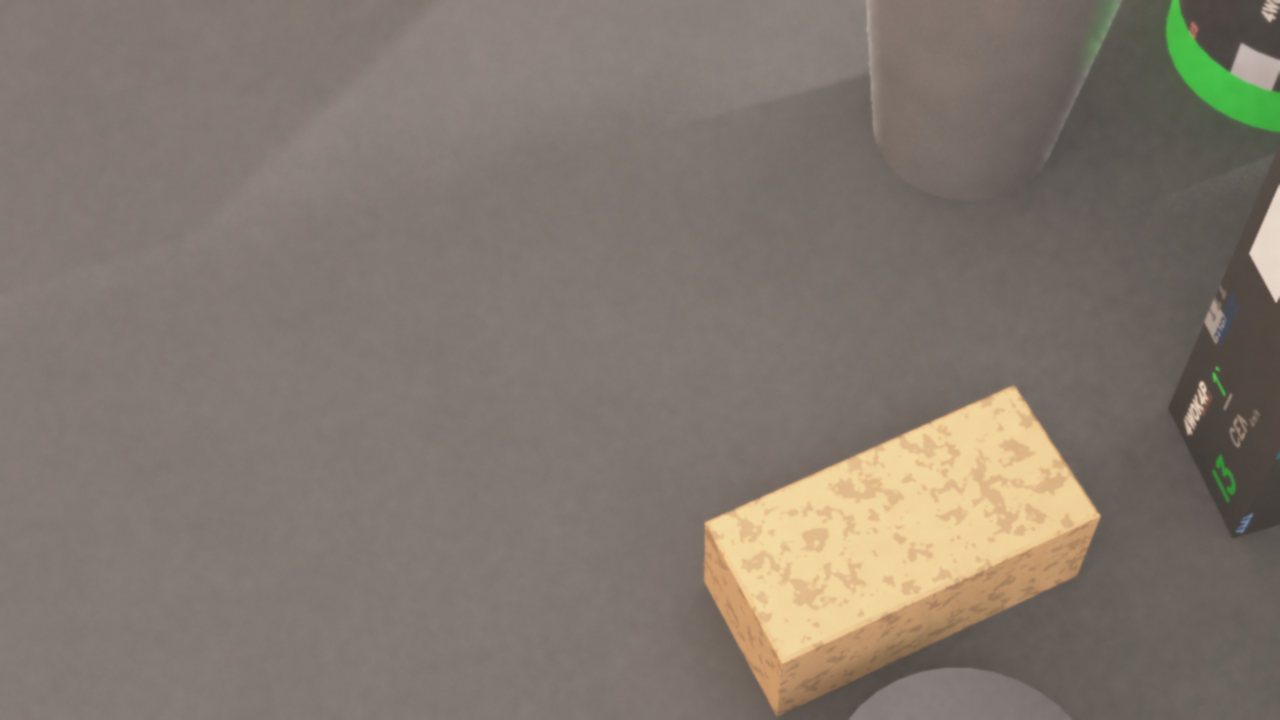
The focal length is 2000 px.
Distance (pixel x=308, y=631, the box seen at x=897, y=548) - 13.2 centimeters
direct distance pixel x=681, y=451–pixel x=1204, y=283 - 13.5 centimeters
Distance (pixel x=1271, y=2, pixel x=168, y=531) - 28.5 centimeters
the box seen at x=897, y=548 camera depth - 41.5 centimeters
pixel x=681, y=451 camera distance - 46.4 centimeters
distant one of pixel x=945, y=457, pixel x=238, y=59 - pixel x=238, y=59
